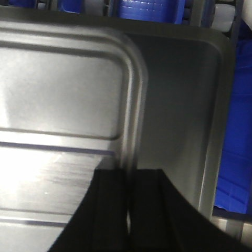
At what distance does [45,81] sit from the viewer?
0.13 meters

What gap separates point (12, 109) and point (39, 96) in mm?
14

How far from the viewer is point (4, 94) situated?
0.13 metres

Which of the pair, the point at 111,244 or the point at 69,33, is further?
the point at 69,33

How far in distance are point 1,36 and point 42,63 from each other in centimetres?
2.1

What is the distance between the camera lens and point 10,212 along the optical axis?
144 millimetres

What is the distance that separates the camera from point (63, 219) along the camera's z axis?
0.474 feet

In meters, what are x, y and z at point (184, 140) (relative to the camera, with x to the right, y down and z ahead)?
(0.056, 0.014, 0.247)

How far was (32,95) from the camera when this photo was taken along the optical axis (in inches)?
5.03

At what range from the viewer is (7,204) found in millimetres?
142

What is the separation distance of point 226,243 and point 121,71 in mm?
84

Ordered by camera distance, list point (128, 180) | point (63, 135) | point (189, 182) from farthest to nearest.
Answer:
point (189, 182) > point (63, 135) > point (128, 180)

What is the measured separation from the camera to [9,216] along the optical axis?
0.14 metres

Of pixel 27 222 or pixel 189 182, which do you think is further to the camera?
pixel 189 182

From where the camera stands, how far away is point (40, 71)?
12.5 centimetres

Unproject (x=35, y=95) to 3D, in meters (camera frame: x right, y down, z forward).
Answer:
(-0.045, -0.015, 0.128)

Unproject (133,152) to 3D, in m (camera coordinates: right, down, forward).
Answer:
(0.003, 0.012, 0.118)

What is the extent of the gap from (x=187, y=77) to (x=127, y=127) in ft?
0.47

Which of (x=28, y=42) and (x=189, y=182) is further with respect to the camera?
(x=189, y=182)

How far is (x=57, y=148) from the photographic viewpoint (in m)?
0.13

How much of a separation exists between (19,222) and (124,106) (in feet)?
0.29

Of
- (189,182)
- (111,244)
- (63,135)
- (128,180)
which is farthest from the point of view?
(189,182)

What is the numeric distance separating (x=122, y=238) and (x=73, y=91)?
0.08 m
